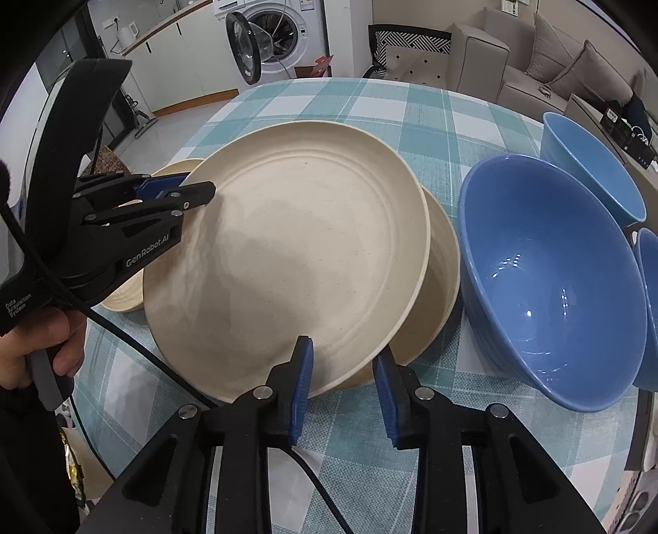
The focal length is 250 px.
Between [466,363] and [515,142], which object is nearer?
[466,363]

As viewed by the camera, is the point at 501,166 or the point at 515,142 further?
the point at 515,142

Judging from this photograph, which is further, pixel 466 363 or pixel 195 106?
pixel 195 106

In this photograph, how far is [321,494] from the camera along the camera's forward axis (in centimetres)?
12.5

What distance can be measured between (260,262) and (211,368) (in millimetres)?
75

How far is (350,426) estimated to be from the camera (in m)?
0.15

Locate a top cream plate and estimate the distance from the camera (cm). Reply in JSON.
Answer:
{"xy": [296, 255], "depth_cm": 15.7}

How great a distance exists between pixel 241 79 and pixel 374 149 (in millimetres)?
1631

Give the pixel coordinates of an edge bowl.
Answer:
[649, 304]

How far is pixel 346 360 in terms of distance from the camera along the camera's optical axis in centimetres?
11.8

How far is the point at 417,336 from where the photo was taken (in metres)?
0.15

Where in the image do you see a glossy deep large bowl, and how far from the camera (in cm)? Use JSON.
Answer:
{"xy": [551, 287], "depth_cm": 15.5}

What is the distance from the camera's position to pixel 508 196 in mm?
141

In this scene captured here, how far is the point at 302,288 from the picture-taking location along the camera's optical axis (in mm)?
151

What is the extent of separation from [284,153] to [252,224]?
6.6 centimetres

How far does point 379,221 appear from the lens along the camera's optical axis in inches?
6.03

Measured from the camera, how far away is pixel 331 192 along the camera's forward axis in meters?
0.17

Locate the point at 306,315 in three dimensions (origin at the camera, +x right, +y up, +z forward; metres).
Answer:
(-0.020, -0.018, 0.145)

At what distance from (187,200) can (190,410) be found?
143mm

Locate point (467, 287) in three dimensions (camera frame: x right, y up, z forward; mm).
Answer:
(62, -2, 112)
